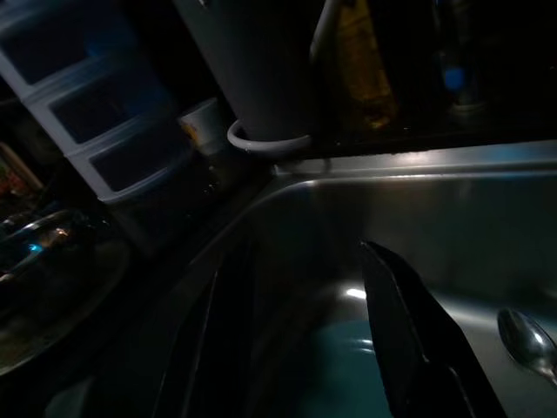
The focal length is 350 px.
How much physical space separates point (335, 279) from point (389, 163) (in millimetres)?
185

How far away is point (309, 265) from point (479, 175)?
23.9 cm

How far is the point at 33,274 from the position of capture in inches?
12.61

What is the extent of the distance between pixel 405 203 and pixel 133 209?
38.8cm

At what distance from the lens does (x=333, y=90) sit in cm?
42.3

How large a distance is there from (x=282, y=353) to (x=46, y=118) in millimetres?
475

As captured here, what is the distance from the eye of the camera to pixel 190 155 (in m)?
0.62

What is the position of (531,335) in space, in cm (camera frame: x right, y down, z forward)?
(23.2, 12.0, 32.3)

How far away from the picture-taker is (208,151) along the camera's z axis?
600 mm

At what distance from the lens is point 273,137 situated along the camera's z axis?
43.6 centimetres

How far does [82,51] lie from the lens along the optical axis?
0.51m

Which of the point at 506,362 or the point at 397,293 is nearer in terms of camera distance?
the point at 397,293

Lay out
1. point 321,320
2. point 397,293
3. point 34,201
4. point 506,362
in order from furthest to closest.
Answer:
point 34,201
point 321,320
point 506,362
point 397,293

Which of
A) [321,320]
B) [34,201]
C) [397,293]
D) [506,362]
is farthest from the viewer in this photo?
[34,201]

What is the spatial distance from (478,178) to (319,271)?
0.23 meters

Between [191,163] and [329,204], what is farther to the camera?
[191,163]

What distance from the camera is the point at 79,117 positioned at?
0.53 meters

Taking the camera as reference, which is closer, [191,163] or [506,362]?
[506,362]

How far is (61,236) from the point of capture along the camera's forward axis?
35.3 centimetres

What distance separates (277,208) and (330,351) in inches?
7.24

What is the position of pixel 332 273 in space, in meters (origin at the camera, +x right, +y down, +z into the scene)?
(0.071, 0.091, 0.467)

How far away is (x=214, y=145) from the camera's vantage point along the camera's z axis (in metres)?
0.60

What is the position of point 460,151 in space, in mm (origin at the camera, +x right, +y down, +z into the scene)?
(158, -46, 305)
